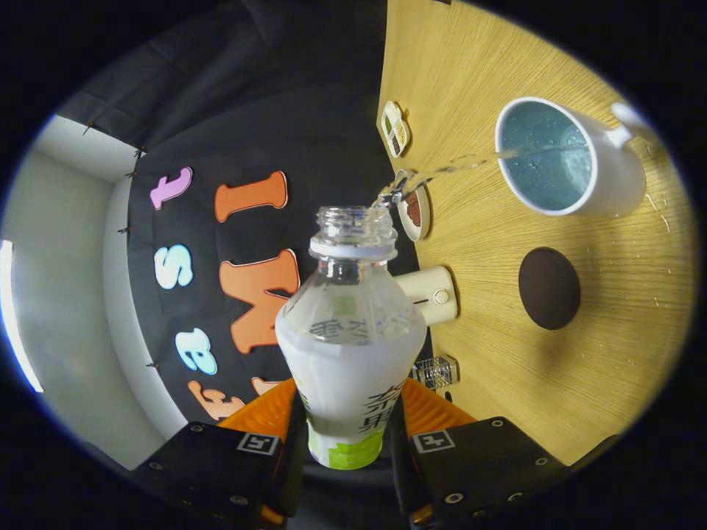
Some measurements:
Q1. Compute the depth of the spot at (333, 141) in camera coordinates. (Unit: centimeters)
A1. ~76.9 cm

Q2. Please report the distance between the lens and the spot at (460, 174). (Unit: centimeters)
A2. ~34.8 cm

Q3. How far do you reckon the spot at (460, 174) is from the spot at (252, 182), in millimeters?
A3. ~722 mm

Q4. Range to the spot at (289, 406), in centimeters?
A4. ~9.6 cm

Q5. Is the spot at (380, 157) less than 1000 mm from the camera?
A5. yep

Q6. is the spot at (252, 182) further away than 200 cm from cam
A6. nope

